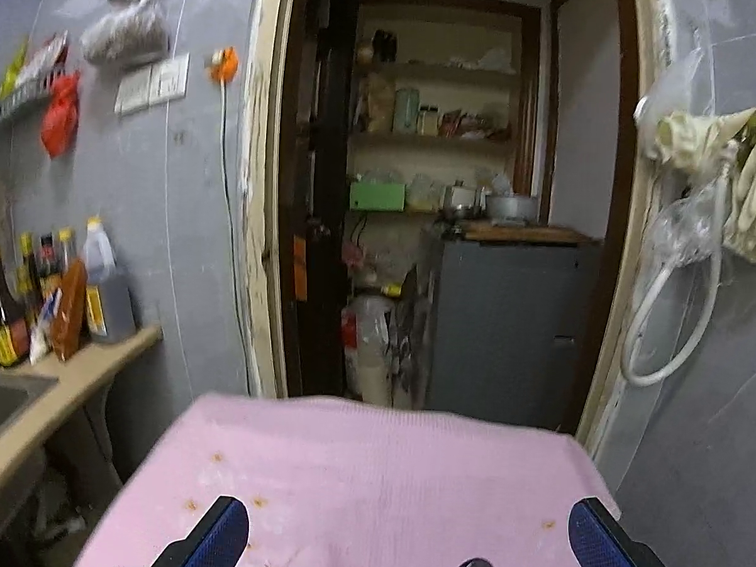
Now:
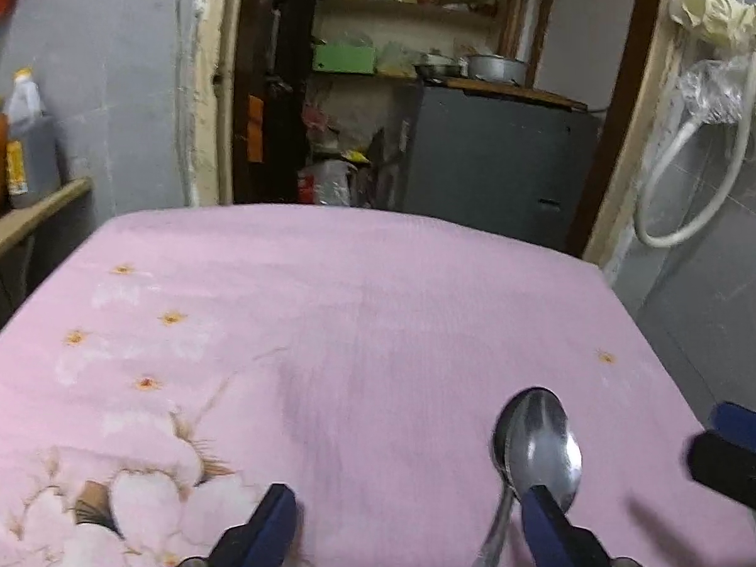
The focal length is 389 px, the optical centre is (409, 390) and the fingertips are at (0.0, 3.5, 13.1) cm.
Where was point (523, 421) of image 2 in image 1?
out of view
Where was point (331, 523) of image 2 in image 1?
out of view
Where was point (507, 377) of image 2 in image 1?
[467, 547]
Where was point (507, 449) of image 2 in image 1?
out of view
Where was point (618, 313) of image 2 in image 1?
[569, 482]
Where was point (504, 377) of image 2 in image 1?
[465, 547]
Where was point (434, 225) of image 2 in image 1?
[435, 423]
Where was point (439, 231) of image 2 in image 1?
[438, 428]
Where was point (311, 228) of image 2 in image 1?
[347, 431]
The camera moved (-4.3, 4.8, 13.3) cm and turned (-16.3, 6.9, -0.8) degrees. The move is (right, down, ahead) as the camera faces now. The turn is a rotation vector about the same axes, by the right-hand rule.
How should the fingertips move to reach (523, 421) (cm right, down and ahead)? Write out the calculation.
In image 1: out of view, so can't triangulate
Depth ≈ 15.7 cm
Right of the camera ≈ 4.8 cm
Down from the camera ≈ 1.3 cm
Offset = (right, down, depth) - fingertips = (4.8, 1.3, 15.7) - (0.0, 3.5, 13.1) = (4.8, -2.2, 2.6) cm
Between the fingers? no
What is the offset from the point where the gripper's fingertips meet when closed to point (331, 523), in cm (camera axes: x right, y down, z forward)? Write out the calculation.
In image 1: out of view, so can't triangulate
Depth ≈ 13.0 cm
Right of the camera ≈ -2.7 cm
Down from the camera ≈ 4.7 cm
Offset = (right, down, depth) - fingertips = (-2.7, 4.7, 13.0) - (0.0, 3.5, 13.1) = (-2.7, 1.2, -0.1) cm
Between the fingers? maybe
